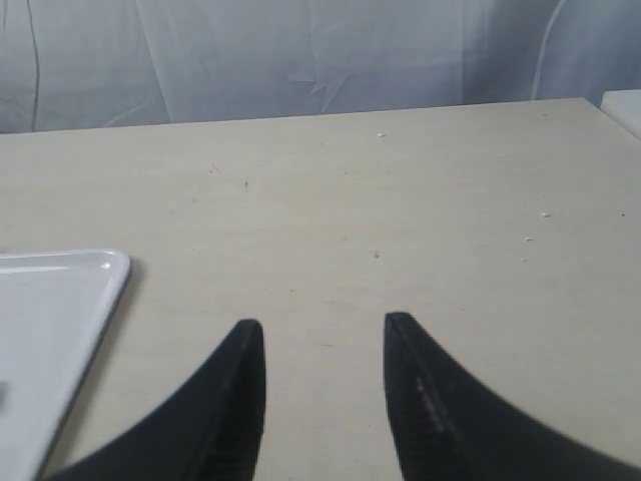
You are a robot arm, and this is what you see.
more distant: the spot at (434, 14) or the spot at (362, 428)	the spot at (434, 14)
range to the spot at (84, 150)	620mm
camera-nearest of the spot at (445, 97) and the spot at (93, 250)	the spot at (93, 250)
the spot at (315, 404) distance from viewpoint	303mm
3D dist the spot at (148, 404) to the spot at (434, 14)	633mm
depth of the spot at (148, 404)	310mm
